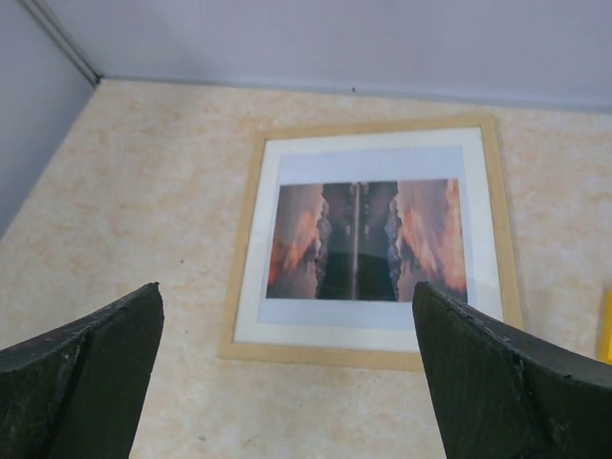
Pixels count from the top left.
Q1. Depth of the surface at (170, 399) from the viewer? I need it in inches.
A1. 23.2 in

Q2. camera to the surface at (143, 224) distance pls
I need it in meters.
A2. 0.743 m

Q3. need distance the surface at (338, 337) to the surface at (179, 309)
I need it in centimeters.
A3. 25.8 cm

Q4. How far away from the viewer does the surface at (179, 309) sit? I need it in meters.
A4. 0.650 m

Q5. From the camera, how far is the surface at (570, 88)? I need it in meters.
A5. 0.664 m

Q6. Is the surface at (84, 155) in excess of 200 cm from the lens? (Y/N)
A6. N

